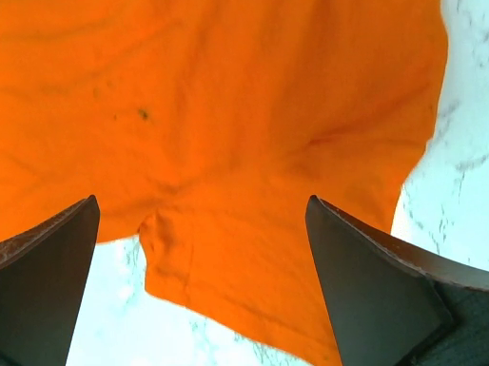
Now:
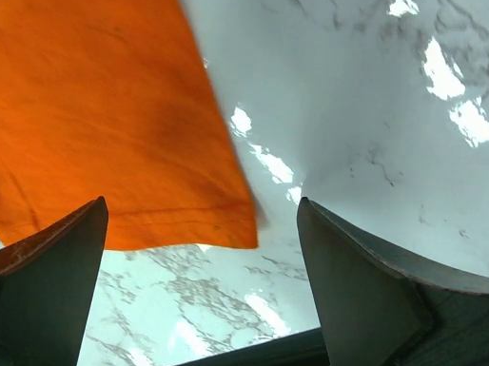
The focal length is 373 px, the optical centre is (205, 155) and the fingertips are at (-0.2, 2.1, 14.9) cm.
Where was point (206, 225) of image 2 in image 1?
[317, 353]
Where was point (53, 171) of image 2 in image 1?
[228, 263]
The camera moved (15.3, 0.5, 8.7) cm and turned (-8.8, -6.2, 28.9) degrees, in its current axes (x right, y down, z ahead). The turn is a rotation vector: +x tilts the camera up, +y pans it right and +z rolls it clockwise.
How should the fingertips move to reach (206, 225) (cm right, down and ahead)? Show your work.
Match in image 1: (317, 353)
Lens distortion: small
Without the rotation = (317, 353) rotated by (8.8, 6.2, -28.9) degrees = (423, 209)
Shift in x = 423 − 206 = 217 px
Pixels from centre = 423 − 205 = 218 px
Depth = (focal length × move right − pixels from centre × move ahead) ÷ shift = (373 × 15.3 − 218 × 8.7) ÷ 217 = (5706.9 − 1896.6) ÷ 217 = 3810.3 ÷ 217 = 17.6 cm
Right of the camera = (x − centre x) × depth ÷ focal length = (206 − 205) × 17.6 ÷ 373 = 0.0 cm
Down from the camera = (y − centre y) × depth ÷ focal length = (225 − 155) × 17.6 ÷ 373 = 3.3 cm
From the fingertips = (right, down, depth) − fingertips = (0.0, 3.3, 17.6) − (-0.2, 2.1, 14.9) = (0.2, 1.2, 2.7) cm
Between the fingers? no
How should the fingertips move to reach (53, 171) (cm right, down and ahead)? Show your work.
Match in image 1: (228, 263)
Lens distortion: small
Without the rotation = (228, 263) rotated by (8.8, 6.2, -28.9) degrees = (301, 173)
Shift in x = 301 − 53 = 248 px
Pixels from centre = 301 − 205 = 96 px
Depth = (focal length × move right − pixels from centre × move ahead) ÷ shift = (373 × 15.3 − 96 × 8.7) ÷ 248 = (5706.9 − 835.2) ÷ 248 = 4871.7 ÷ 248 = 19.6 cm
Right of the camera = (x − centre x) × depth ÷ focal length = (53 − 205) × 19.6 ÷ 373 = -8.0 cm
Down from the camera = (y − centre y) × depth ÷ focal length = (171 − 155) × 19.6 ÷ 373 = 0.8 cm
From the fingertips = (right, down, depth) − fingertips = (-8.0, 0.8, 19.6) − (-0.2, 2.1, 14.9) = (-7.8, -1.3, 4.7) cm
Between the fingers? no
